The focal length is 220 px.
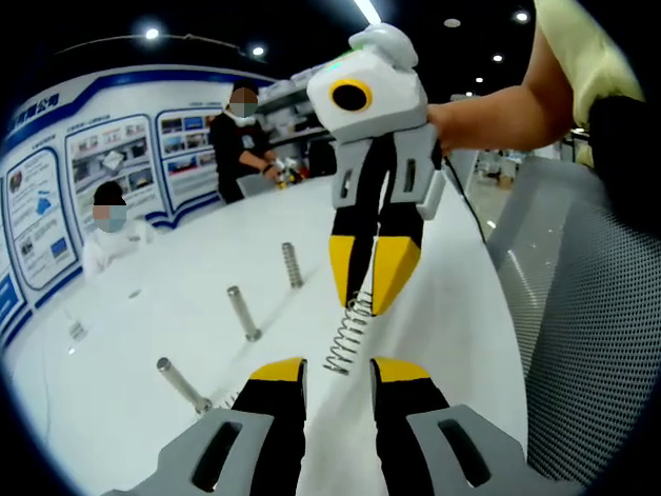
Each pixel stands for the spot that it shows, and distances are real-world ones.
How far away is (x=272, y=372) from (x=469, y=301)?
204mm

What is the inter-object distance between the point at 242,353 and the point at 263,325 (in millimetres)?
41

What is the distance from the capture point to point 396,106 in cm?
11.8

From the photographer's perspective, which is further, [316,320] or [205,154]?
[205,154]

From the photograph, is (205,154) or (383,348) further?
(205,154)

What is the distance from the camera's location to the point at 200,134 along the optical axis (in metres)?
1.955

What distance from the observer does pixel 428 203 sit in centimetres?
12.3

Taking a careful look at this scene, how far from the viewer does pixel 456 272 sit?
24.8cm

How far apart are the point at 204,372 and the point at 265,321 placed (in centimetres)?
8.8

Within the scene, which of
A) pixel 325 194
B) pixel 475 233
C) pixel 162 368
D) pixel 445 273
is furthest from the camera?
pixel 325 194

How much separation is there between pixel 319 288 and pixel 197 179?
2.409 metres

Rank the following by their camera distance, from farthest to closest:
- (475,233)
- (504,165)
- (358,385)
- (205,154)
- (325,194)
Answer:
(504,165) → (205,154) → (325,194) → (475,233) → (358,385)

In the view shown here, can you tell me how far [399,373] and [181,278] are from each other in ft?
1.406

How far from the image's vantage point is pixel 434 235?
1.186ft

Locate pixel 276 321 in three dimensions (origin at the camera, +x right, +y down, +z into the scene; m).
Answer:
(-0.058, 0.078, 0.223)

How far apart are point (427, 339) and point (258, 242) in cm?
39.8

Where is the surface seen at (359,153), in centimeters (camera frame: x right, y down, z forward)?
(2.2, -7.4, 16.1)

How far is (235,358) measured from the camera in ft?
0.587

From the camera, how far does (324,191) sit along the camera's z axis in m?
0.972

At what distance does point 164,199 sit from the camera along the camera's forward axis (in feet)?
5.673

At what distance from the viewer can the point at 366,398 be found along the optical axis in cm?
12.9

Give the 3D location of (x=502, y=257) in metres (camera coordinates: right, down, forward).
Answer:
(0.258, 0.012, 0.262)

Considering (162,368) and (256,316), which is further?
(256,316)
